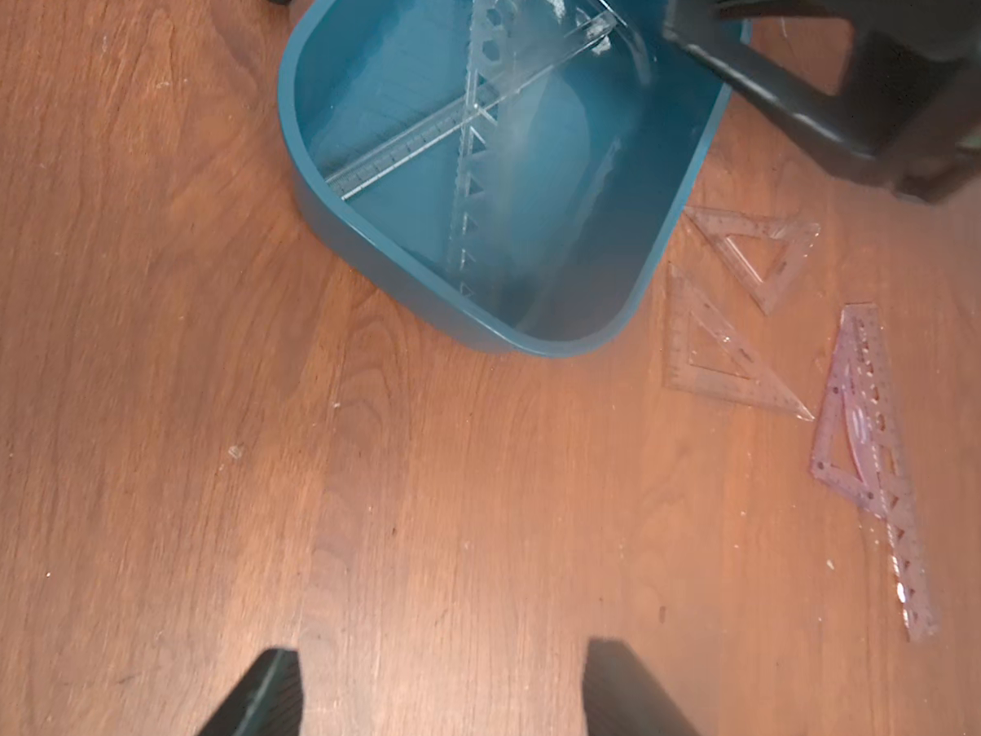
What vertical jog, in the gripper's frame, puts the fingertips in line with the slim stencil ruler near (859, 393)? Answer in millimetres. Down 103 millimetres
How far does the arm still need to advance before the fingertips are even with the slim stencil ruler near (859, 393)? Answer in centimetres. Approximately 25.1 centimetres
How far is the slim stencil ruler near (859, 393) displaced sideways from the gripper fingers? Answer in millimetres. Right 274 millimetres
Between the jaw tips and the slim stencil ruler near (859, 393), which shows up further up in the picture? The slim stencil ruler near (859, 393)
